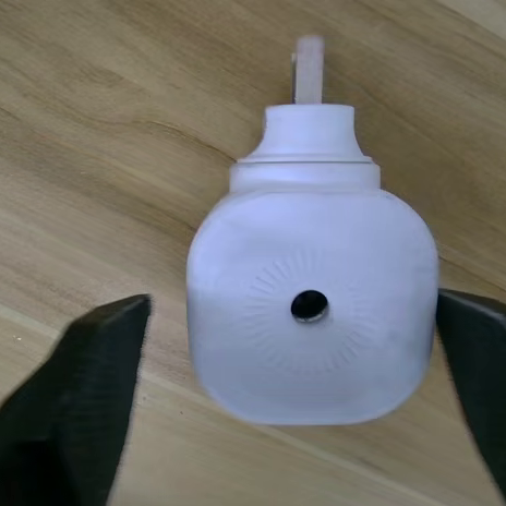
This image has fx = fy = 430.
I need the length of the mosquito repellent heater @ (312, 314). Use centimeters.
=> 8.5 centimeters
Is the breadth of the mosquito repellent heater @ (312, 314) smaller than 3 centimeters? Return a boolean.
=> false
